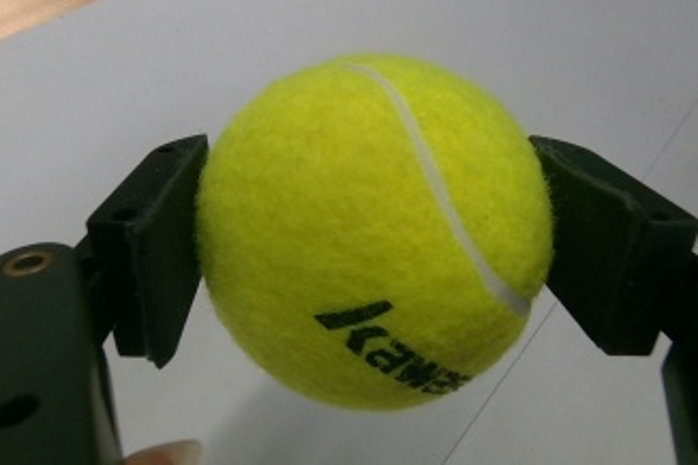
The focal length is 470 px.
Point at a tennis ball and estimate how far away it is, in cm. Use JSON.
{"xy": [375, 204], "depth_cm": 7.3}
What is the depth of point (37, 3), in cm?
30.2
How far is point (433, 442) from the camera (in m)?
0.175
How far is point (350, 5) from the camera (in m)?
0.306
